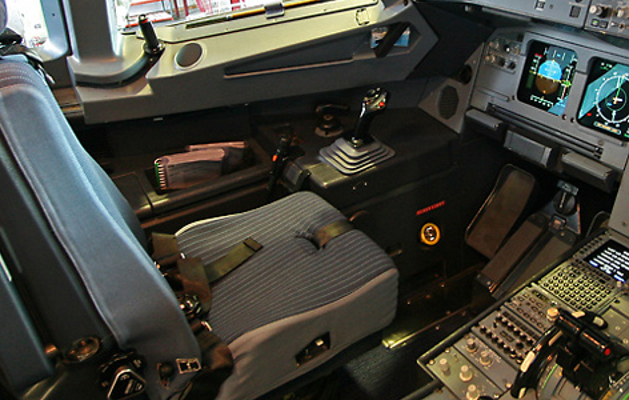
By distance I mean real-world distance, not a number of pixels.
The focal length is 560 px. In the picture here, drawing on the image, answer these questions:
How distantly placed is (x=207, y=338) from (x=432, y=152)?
131 centimetres

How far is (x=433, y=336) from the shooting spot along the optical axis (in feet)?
7.69

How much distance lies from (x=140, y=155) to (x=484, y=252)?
5.31 feet

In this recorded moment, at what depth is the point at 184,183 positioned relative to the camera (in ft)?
7.71

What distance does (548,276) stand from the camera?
186 cm

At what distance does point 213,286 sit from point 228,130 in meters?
1.06

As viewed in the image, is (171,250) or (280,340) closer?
(280,340)

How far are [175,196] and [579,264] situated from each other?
1.51 m

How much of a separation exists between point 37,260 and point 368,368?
1423 mm

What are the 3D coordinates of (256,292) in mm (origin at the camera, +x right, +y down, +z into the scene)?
(-169, 268, 1671)

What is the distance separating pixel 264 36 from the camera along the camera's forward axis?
2.41 m

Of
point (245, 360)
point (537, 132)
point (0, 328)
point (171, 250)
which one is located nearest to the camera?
point (0, 328)

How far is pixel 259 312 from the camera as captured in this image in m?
1.58

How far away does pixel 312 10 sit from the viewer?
2.51 m

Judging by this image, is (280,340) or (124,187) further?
(124,187)

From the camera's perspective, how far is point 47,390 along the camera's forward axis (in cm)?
129

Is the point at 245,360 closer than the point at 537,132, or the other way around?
the point at 245,360

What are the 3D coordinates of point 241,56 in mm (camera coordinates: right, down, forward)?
(-306, -604, 2348)

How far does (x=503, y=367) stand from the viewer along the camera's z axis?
1.62m

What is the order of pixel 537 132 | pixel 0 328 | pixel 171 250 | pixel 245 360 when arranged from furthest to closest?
pixel 537 132 > pixel 171 250 > pixel 245 360 > pixel 0 328

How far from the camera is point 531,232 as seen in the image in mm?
2502

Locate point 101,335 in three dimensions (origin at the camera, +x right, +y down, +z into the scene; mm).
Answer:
(-469, 297, 1279)

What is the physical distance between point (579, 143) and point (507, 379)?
98 cm
